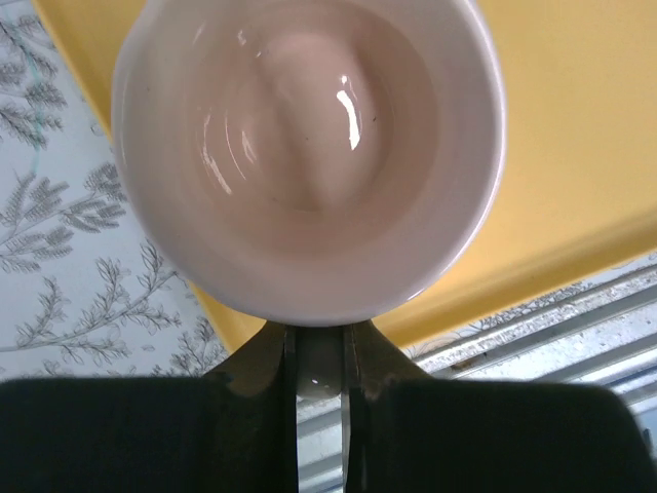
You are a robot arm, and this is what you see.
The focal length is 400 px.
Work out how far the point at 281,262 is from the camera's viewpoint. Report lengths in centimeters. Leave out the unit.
10.6
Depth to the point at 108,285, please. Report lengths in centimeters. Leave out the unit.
19.0
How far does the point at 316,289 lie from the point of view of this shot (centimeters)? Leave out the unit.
10.1
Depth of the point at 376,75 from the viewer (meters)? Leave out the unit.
0.118
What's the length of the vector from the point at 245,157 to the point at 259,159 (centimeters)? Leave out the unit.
0.4
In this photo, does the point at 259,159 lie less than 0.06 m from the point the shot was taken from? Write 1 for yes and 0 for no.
0
